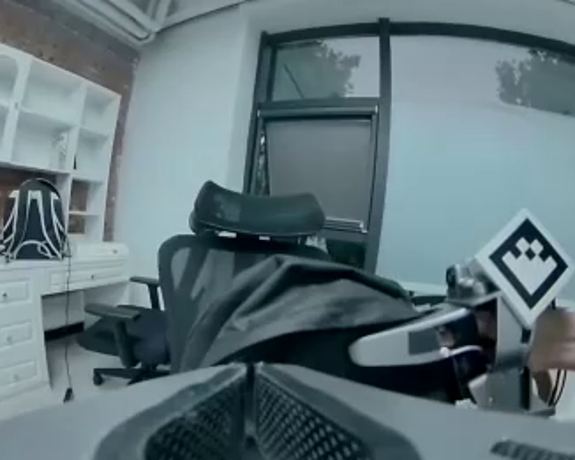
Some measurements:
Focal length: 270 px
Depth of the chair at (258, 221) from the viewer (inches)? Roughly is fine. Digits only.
28

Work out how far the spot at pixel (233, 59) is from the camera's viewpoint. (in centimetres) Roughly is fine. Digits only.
165

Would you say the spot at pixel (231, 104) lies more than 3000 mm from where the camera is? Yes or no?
No

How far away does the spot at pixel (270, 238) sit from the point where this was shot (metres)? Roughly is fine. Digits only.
0.80

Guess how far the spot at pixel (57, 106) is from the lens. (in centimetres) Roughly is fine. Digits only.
127

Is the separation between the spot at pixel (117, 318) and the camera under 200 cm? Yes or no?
Yes

